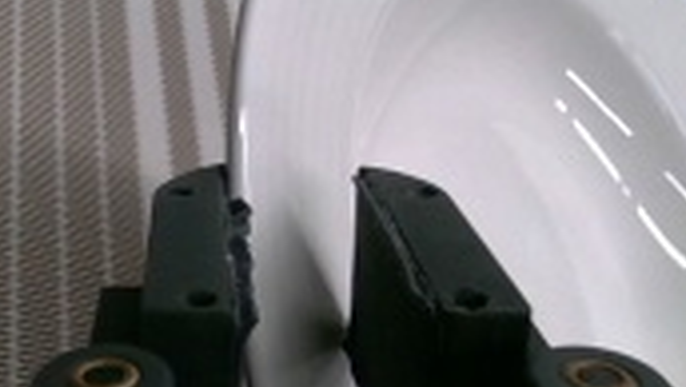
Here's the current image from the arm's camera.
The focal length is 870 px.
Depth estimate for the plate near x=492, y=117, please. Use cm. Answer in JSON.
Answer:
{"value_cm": 20.5}
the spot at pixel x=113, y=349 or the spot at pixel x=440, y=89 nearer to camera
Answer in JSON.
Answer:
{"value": "spot at pixel x=113, y=349"}
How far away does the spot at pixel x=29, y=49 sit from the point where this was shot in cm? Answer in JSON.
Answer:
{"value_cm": 22.9}
